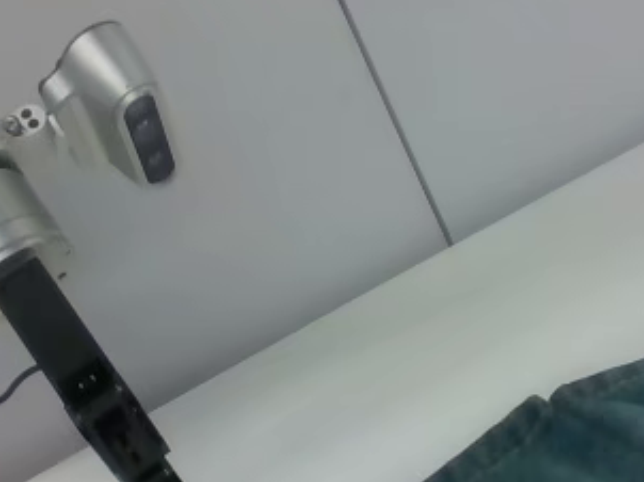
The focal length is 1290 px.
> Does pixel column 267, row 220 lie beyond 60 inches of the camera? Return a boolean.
False
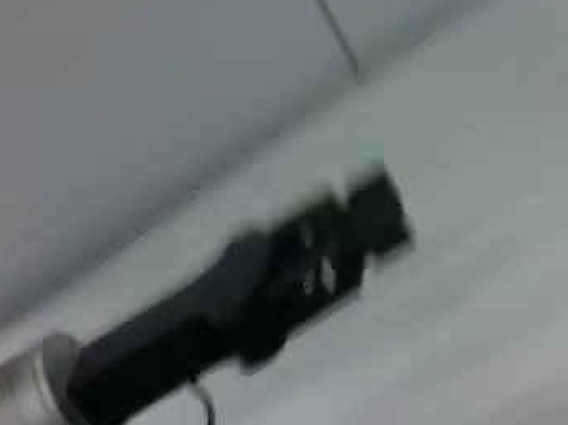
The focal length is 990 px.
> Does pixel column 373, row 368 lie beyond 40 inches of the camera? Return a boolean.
False
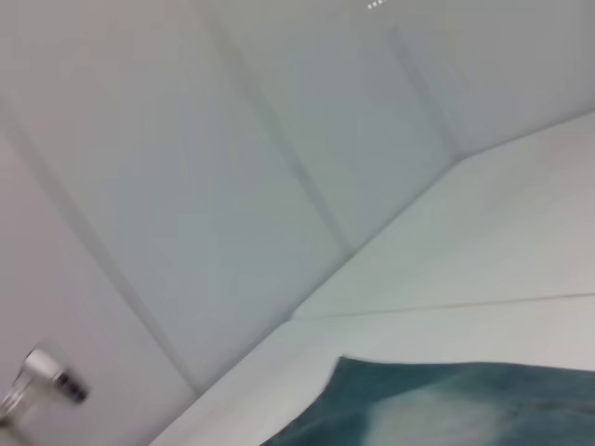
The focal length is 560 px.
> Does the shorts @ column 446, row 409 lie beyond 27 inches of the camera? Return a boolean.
False
